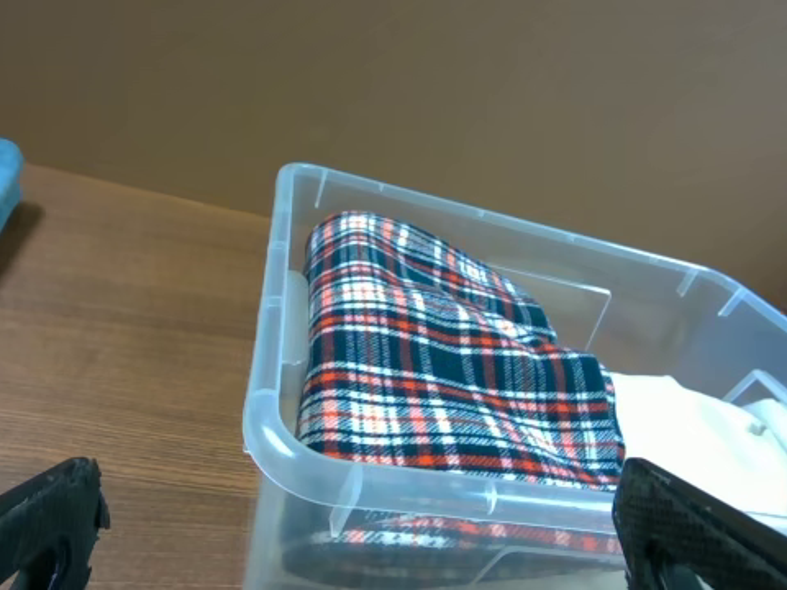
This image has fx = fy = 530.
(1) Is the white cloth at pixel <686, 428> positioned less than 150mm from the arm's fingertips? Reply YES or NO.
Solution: NO.
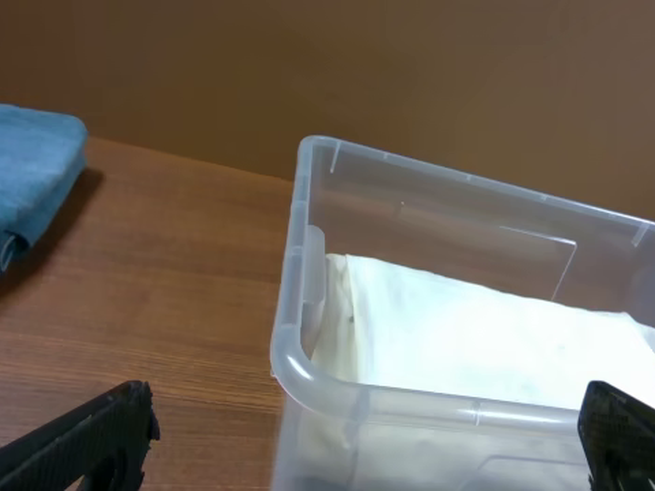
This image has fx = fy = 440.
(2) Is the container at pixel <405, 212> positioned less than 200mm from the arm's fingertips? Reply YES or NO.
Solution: NO.
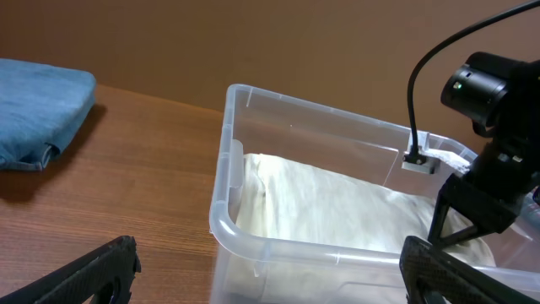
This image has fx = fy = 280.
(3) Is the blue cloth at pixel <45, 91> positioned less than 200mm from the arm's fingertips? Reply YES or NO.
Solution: NO.
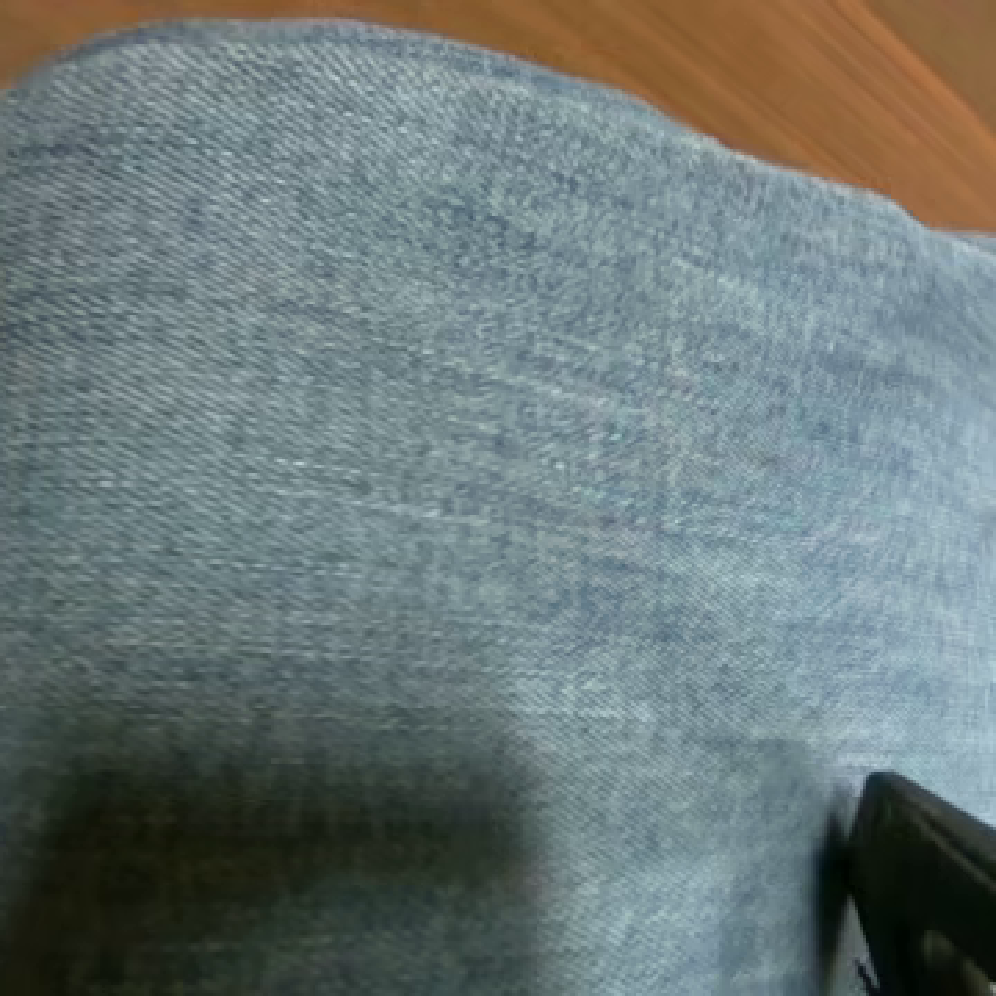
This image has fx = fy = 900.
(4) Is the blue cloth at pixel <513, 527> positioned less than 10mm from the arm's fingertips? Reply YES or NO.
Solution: NO.
